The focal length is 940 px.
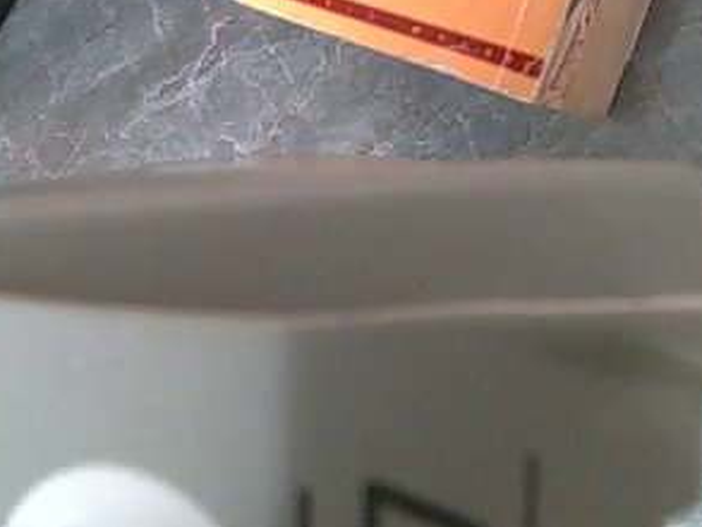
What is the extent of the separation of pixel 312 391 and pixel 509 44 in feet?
0.56

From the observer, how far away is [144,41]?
0.30m

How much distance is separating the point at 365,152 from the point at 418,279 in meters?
0.21

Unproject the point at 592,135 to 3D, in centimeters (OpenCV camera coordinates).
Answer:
(5.6, -3.0, 22.3)

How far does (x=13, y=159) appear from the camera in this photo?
34.8cm

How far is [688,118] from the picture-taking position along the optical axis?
211 millimetres

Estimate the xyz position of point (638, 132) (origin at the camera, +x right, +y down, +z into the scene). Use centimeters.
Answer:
(6.4, -3.0, 21.7)

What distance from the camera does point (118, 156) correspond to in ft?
1.03

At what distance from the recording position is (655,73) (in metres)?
0.21

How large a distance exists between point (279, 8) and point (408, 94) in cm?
4.1

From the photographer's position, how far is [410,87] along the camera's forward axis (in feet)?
0.81

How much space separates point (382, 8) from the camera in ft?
0.73

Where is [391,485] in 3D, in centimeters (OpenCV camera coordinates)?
(0.2, 1.0, 4.4)

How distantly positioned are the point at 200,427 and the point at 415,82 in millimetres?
213

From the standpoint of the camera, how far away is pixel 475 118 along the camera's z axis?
0.24 m

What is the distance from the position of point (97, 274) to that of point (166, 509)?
0.036 ft

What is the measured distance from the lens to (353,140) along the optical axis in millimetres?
260
